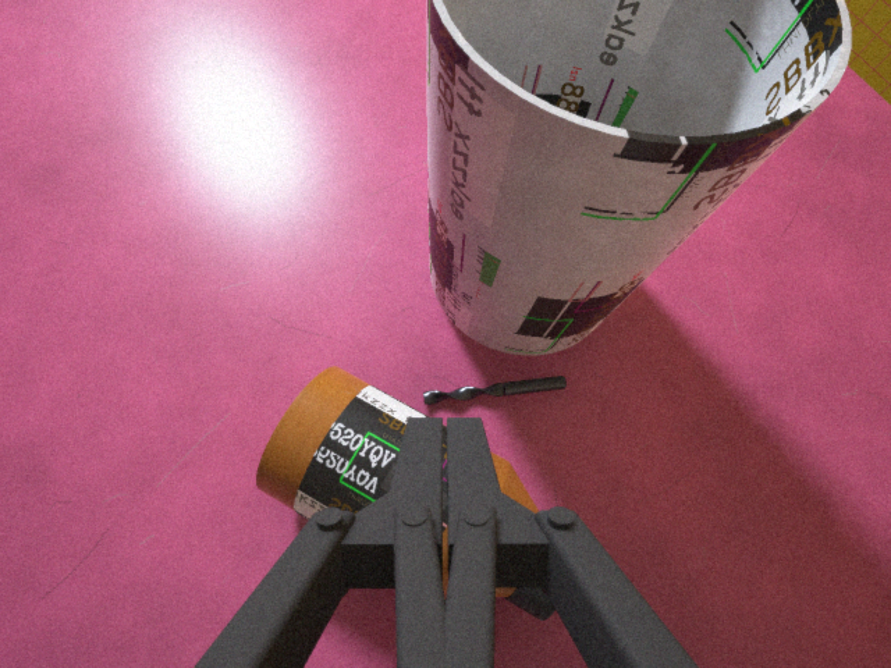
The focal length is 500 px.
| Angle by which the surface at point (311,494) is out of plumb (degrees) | 45 |
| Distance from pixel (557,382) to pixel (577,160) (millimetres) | 123 |
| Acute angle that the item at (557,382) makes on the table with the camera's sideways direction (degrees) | 8 |
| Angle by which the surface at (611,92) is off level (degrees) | 88 |
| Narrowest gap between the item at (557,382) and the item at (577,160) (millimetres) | 11 |
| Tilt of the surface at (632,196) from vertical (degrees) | 2 |
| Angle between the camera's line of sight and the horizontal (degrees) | 67 |
